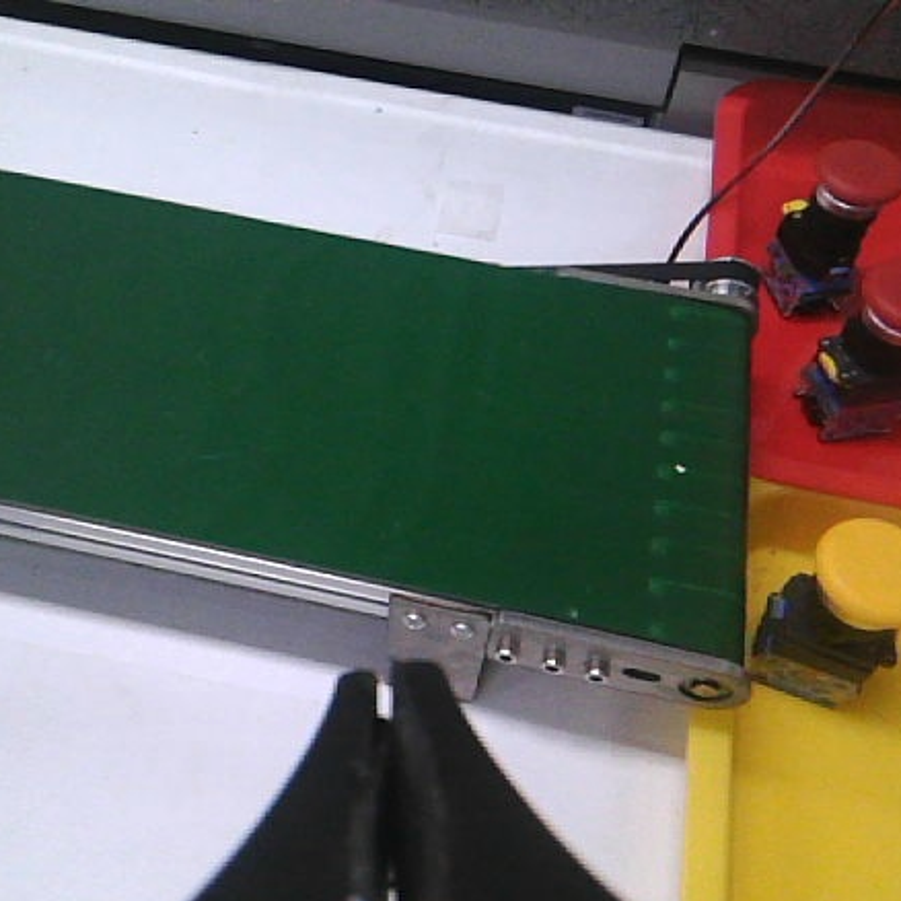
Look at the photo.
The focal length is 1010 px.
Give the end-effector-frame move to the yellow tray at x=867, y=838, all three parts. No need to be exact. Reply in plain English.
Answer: 16 centimetres to the right, 17 centimetres down and 18 centimetres forward to reach the yellow tray at x=867, y=838.
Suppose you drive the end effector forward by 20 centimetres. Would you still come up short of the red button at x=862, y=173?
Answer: yes
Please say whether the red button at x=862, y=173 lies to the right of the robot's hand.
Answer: yes
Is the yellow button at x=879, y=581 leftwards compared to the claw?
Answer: no
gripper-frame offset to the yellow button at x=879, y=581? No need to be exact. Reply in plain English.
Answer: Using the gripper's own axes, the move from the fingertips to the yellow button at x=879, y=581 is 15 centimetres to the right, 7 centimetres down and 19 centimetres forward.
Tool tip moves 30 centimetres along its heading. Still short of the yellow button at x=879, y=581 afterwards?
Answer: no
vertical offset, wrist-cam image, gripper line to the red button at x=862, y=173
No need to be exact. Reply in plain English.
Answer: 4 centimetres up in the tool frame.
